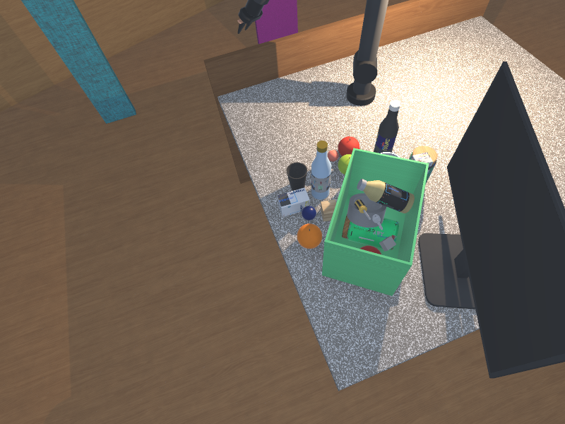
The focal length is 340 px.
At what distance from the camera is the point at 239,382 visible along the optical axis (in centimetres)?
141.8

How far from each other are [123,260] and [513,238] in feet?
5.478

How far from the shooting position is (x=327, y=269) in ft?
3.097

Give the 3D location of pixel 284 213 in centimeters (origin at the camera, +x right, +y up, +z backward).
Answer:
(0.8, -0.3, -108.7)

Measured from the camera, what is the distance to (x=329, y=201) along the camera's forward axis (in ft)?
3.504

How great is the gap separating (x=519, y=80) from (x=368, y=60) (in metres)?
0.655

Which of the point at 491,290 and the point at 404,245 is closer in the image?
the point at 491,290

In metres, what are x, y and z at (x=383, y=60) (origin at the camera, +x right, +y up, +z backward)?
(0.432, 0.651, -1.475)

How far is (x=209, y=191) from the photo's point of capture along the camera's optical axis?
1.937 meters

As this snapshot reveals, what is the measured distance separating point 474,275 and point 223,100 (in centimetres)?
110.3

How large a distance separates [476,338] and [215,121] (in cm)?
185.3

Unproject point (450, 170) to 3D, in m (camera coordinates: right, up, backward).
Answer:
(0.492, 0.121, -1.003)

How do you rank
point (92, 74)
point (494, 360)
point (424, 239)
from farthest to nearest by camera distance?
point (92, 74)
point (424, 239)
point (494, 360)

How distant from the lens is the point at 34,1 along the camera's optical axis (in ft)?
5.362

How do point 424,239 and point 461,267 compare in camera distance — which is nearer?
point 461,267

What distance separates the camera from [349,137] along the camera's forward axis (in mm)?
1172

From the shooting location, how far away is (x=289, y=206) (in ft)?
3.489

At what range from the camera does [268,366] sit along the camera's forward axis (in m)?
1.443

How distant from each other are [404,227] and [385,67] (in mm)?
789

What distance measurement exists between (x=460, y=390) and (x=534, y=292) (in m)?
0.970

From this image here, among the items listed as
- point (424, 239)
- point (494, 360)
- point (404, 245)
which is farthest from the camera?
point (424, 239)

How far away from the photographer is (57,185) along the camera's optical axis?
203.8cm

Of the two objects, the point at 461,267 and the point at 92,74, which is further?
the point at 92,74
